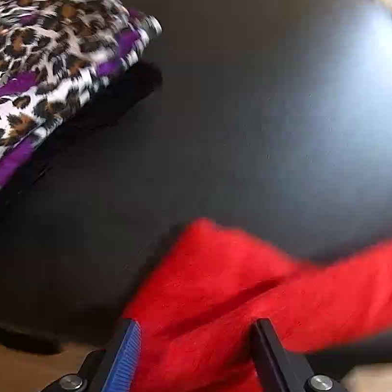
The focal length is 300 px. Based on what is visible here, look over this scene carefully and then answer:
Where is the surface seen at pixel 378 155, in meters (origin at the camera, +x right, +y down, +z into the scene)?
(0.165, -0.043, 0.237)

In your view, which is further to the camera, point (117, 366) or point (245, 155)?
point (245, 155)

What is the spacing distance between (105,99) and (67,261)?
13.1 centimetres

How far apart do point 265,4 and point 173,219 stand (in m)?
0.328

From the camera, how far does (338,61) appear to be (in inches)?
11.65

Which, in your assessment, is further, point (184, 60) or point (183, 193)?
point (184, 60)

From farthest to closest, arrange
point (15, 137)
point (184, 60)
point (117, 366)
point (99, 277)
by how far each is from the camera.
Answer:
1. point (184, 60)
2. point (99, 277)
3. point (15, 137)
4. point (117, 366)

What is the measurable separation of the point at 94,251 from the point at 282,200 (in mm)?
133

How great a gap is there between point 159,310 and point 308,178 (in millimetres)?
150

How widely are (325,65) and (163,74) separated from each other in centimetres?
17.6

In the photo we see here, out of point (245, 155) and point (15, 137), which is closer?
point (15, 137)

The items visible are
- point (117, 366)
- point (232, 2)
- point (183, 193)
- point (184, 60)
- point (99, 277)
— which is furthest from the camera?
point (232, 2)

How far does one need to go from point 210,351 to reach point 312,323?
55mm

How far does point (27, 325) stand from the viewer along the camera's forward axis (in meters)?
0.156

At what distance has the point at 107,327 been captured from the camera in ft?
0.531

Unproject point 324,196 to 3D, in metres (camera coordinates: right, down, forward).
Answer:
(0.097, -0.002, 0.212)

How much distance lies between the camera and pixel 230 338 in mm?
118

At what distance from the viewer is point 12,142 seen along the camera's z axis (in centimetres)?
14.1

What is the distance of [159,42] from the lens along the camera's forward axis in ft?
0.902

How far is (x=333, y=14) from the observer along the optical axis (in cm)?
35.6

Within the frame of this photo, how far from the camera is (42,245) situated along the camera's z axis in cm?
18.0

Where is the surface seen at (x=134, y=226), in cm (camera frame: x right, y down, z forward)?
(-4.0, 1.9, 19.1)

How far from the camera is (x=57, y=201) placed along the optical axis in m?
0.194
